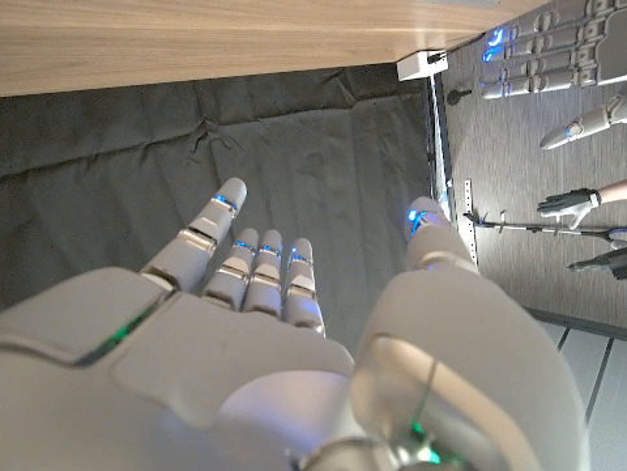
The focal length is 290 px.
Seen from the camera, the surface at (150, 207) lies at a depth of fifty-six centimetres.
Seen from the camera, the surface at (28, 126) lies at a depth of forty-four centimetres.
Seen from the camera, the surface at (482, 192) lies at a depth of one hundred ninety-seven centimetres.
